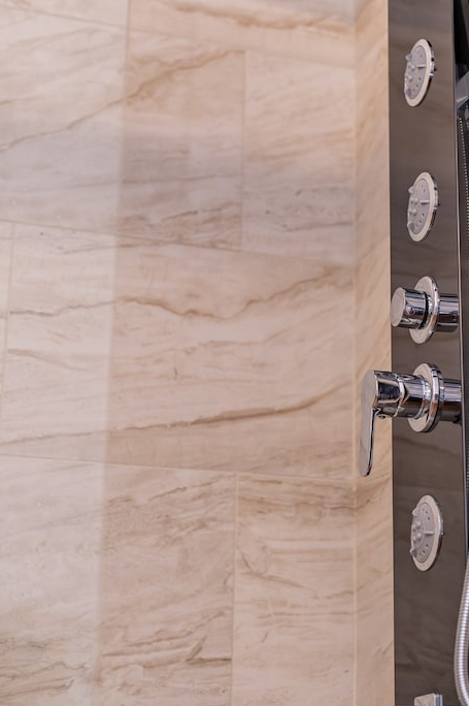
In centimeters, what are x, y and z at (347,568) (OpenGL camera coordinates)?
(16, -31, -167)

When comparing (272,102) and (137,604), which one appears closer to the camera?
(137,604)

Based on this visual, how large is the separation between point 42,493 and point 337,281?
1.87ft

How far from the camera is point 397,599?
145cm

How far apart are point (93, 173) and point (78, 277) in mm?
163

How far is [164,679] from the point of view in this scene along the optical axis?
153cm

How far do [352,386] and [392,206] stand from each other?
30 centimetres

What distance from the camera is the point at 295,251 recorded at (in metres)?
1.77

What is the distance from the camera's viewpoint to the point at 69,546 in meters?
1.48

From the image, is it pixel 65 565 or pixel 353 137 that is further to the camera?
pixel 353 137

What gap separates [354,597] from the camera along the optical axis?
1656 millimetres

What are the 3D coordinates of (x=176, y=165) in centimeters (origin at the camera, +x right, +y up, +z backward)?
(-9, 28, -173)

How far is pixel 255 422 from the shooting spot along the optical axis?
168cm

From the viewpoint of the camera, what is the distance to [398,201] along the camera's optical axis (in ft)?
5.14

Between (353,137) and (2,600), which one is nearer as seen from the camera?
(2,600)

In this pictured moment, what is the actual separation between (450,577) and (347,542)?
0.37 m

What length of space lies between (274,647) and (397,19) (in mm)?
903

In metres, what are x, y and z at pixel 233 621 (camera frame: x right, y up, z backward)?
(0.00, -0.36, -1.59)

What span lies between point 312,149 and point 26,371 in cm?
60

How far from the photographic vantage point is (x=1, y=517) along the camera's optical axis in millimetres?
1501

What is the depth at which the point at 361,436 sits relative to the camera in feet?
4.41
